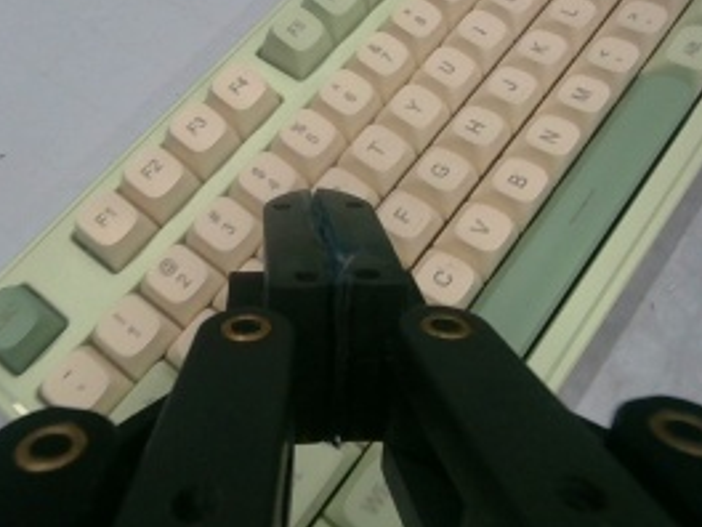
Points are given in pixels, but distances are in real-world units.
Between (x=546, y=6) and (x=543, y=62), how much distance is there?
1.09 inches

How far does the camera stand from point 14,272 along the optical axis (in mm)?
156

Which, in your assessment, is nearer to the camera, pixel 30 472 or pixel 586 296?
pixel 30 472

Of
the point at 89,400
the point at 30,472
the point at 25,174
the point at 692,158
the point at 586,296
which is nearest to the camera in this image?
the point at 30,472

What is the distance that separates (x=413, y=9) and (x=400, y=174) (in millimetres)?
59

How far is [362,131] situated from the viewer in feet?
0.580

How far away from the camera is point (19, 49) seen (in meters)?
0.237

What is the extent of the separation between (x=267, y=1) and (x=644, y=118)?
0.155m

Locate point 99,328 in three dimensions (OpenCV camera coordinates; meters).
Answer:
(-0.065, 0.017, 0.143)

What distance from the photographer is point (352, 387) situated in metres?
0.088

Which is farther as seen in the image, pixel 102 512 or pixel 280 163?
pixel 280 163

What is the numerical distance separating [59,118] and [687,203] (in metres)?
0.228

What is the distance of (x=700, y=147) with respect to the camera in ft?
0.611

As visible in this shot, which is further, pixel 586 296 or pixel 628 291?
pixel 628 291

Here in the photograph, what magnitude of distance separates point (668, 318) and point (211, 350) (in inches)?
6.21

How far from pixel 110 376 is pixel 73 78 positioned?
0.148 m

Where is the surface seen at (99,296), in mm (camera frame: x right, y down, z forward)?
(-71, 9, 155)

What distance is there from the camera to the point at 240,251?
0.517ft

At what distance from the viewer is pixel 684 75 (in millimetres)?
190

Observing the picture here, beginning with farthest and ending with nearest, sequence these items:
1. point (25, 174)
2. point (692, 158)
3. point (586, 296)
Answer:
point (25, 174) → point (692, 158) → point (586, 296)

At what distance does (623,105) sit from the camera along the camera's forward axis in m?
0.186

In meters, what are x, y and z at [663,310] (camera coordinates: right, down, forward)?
(0.093, 0.014, 0.184)

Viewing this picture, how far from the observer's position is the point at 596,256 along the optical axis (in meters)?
0.169
